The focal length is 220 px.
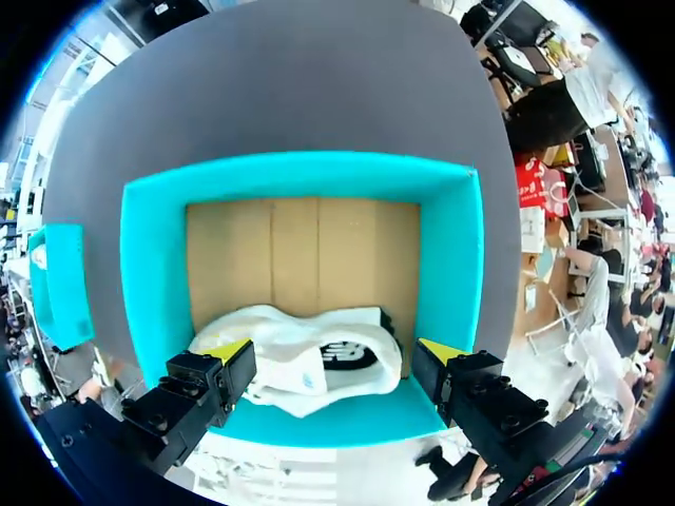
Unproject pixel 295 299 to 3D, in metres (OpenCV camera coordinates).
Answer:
(-0.055, 0.058, 0.303)

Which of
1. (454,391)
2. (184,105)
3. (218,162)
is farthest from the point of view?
(184,105)

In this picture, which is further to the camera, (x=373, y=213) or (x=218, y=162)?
(x=373, y=213)

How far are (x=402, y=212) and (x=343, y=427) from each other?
29.4 centimetres

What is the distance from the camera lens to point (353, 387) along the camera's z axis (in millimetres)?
214

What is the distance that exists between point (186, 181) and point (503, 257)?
48.4 cm

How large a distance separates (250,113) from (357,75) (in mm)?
195

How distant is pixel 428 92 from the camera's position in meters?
0.298

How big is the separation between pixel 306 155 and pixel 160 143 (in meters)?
0.358

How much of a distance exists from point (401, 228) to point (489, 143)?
267 mm

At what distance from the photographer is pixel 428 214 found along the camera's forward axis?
0.277 meters

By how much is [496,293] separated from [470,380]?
0.358 metres

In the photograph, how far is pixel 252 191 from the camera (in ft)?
0.830

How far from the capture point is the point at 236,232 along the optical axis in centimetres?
29.4

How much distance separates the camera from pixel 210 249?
293 mm

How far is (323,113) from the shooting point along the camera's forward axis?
295 millimetres

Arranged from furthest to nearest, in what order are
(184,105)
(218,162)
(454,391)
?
(184,105)
(218,162)
(454,391)

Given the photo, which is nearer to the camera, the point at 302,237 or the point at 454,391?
the point at 454,391

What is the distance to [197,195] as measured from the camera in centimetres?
24.6

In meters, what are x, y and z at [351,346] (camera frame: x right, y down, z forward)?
(0.020, 0.109, 0.262)

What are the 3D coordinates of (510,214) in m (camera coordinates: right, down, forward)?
(0.329, -0.082, 0.317)

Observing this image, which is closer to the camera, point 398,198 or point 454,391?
point 454,391

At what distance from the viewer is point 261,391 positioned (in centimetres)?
20.8
